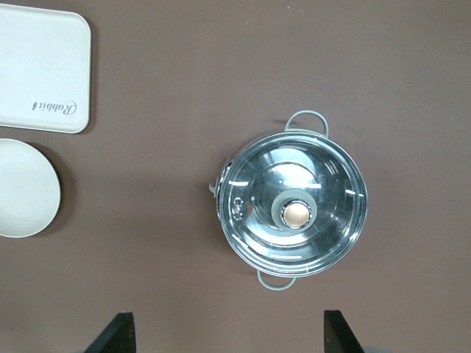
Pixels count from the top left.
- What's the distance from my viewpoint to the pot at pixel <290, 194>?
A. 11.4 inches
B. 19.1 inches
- B. 19.1 inches
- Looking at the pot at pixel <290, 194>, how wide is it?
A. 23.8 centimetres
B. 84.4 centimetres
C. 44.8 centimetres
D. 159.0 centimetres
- A. 23.8 centimetres
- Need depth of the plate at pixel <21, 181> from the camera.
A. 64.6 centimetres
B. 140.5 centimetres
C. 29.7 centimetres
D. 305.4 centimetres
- A. 64.6 centimetres
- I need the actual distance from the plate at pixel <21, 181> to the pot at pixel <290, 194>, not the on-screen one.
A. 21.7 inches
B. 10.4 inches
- A. 21.7 inches
